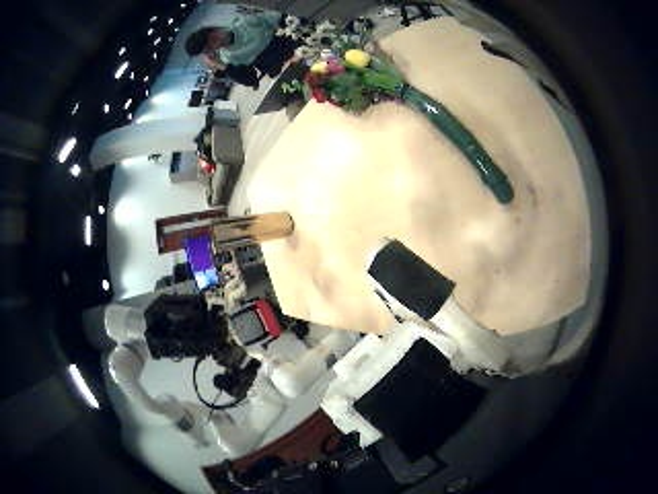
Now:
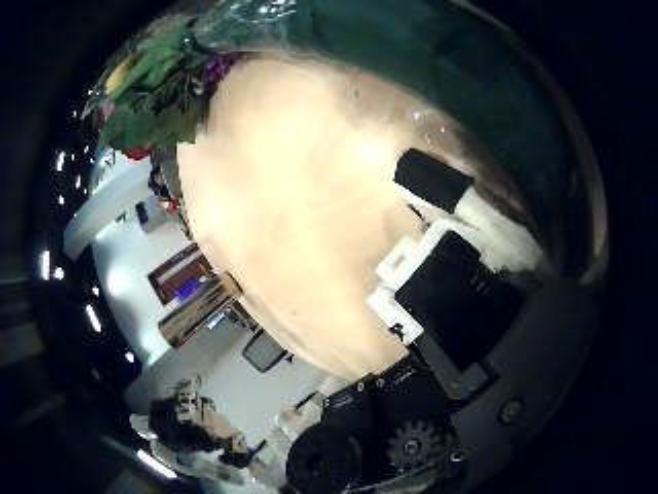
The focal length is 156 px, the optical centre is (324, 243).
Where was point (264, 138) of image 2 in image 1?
[400, 134]
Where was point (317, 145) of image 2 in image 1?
[421, 143]
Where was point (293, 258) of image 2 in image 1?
[389, 183]
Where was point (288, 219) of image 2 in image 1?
[397, 164]
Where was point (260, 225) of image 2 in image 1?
[375, 166]
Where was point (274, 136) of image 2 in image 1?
[405, 136]
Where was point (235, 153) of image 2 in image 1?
[379, 133]
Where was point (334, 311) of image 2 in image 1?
[399, 216]
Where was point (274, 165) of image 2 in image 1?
[400, 144]
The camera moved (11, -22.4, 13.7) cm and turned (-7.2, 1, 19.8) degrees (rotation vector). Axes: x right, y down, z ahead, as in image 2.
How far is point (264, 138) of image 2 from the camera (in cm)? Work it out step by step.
Same point in image 1: (400, 134)
Lens distortion: too large to triangulate
Estimated depth: about 9.9 cm
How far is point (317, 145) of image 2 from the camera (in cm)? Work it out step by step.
Same point in image 1: (421, 143)
Lens distortion: too large to triangulate
Estimated depth: about 8.0 cm
